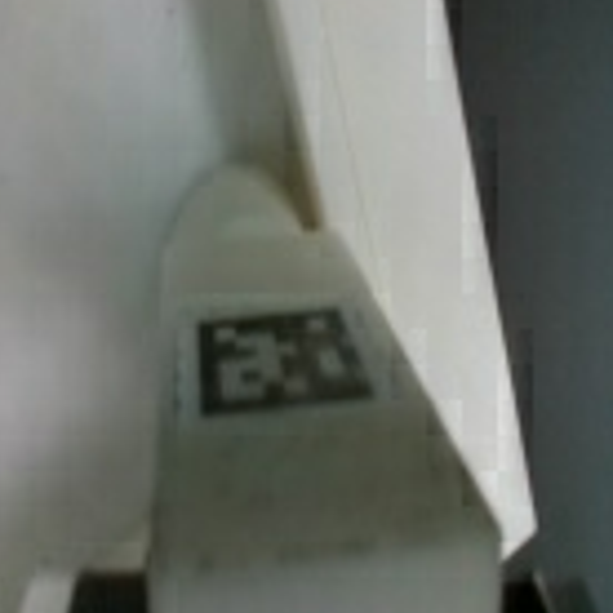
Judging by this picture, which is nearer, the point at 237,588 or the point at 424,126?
the point at 237,588

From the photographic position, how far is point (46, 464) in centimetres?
15.2

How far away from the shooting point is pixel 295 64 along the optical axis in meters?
0.121

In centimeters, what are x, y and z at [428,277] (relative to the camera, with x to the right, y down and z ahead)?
(2.3, -0.3, 13.4)

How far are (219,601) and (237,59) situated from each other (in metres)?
0.094

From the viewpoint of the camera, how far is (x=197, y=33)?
0.142m

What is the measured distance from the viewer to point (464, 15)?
0.511 feet

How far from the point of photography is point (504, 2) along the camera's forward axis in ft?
0.516

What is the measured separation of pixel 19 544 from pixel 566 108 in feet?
0.444

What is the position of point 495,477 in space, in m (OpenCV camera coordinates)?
(0.038, 0.019, 0.145)

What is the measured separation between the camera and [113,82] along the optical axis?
14.1cm

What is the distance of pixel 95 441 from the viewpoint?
0.154m

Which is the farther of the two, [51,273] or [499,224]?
[499,224]

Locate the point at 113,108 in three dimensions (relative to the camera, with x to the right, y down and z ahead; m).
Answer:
(-0.040, -0.023, 0.142)

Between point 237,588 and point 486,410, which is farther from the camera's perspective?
point 486,410

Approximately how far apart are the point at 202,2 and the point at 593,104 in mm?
91

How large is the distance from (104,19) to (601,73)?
0.111 meters

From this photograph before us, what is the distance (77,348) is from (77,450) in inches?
0.53

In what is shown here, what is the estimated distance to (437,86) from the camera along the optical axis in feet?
0.417

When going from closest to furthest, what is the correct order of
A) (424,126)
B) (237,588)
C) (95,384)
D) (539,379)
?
(237,588) → (424,126) → (95,384) → (539,379)

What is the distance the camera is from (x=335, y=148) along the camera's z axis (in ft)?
0.410

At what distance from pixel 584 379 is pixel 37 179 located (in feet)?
0.431

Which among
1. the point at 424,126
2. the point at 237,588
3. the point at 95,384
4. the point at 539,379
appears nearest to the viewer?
the point at 237,588
